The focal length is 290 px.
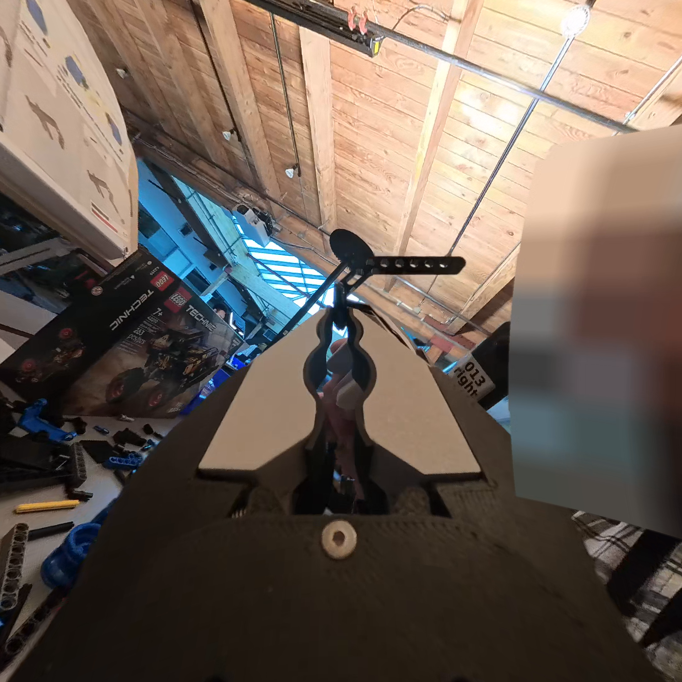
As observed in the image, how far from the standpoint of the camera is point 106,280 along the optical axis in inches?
12.75

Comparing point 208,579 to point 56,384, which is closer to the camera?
point 208,579

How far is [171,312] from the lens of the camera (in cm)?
35.3

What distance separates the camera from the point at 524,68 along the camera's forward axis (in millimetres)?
1891

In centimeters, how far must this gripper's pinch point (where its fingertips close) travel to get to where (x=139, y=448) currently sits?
35.8

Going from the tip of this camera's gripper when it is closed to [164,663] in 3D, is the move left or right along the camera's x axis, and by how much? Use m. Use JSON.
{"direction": "left", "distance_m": 0.023}

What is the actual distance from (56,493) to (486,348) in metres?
0.359

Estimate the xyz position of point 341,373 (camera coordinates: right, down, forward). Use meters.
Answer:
(0.000, 0.025, 0.222)

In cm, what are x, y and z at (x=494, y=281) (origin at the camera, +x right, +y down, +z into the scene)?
(170.3, -65.9, 317.1)

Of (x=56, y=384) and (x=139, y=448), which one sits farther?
(x=139, y=448)

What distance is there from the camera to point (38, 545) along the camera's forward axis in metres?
0.177

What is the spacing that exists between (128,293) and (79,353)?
0.259 ft

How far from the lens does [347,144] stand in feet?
10.792

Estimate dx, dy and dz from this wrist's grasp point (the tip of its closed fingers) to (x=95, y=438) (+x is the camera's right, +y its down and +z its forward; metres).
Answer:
(-0.270, 0.122, 0.163)

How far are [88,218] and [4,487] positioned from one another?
260 millimetres

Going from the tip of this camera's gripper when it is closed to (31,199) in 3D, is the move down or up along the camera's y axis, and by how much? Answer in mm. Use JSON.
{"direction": "up", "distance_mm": 114}

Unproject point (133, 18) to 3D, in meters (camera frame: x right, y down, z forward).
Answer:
(-2.628, -4.087, 3.628)

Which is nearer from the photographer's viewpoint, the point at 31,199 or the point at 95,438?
the point at 31,199

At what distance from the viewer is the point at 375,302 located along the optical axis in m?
4.914

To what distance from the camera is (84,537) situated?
187mm

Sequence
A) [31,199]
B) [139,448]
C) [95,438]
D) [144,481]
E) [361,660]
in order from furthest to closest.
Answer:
[139,448] > [95,438] > [31,199] > [144,481] > [361,660]

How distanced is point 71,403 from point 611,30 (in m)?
2.794

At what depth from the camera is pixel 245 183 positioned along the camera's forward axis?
4.908 meters

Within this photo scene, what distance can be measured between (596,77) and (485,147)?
757 millimetres

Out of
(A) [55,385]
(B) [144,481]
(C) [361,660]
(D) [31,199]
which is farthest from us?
(A) [55,385]

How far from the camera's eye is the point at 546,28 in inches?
66.99

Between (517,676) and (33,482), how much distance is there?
0.973 ft
